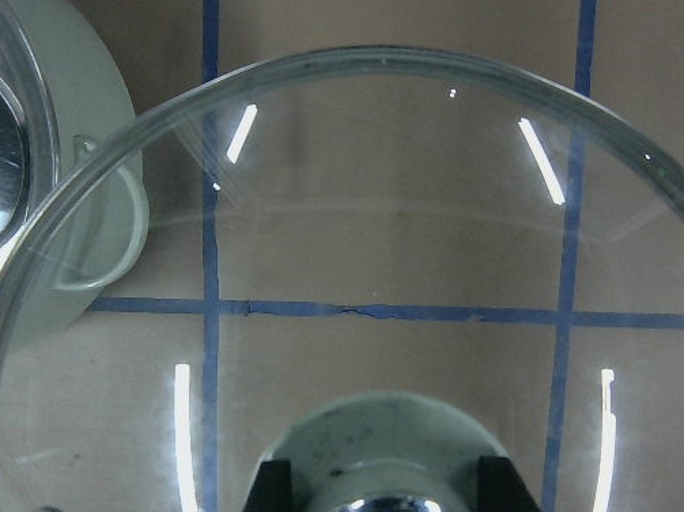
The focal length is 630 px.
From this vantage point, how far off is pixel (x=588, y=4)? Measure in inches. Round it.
Approx. 16 in.
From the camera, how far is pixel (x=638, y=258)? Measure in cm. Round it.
Approx. 42 cm.
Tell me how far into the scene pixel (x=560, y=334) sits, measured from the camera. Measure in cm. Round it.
Approx. 43 cm.
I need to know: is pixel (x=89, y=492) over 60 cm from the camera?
No.
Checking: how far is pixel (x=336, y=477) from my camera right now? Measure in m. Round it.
Approx. 0.14 m.
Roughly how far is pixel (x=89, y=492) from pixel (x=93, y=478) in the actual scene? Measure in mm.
Approx. 10 mm.
